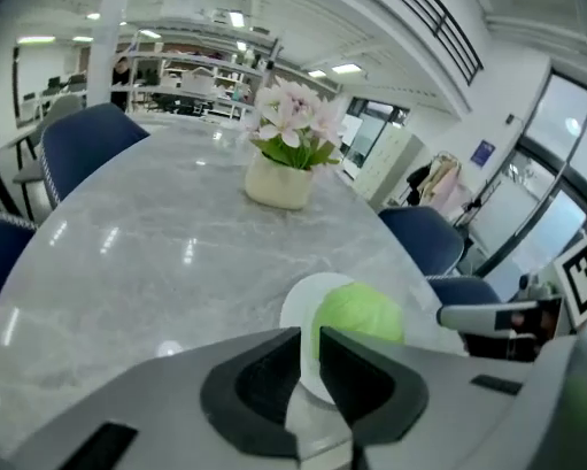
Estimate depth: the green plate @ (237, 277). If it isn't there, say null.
null
